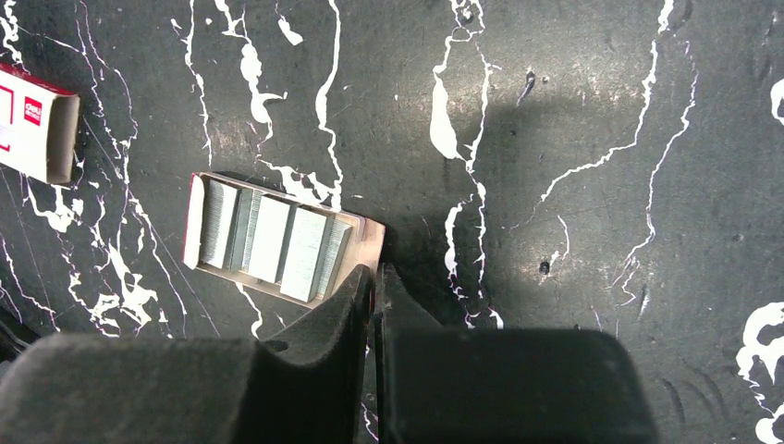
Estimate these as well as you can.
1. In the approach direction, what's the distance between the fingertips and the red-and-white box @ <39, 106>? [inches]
2.5 inches
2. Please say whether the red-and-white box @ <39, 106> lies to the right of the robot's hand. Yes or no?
no
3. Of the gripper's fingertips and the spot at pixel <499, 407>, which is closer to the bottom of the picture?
the spot at pixel <499, 407>
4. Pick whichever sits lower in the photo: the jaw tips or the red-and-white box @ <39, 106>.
the jaw tips
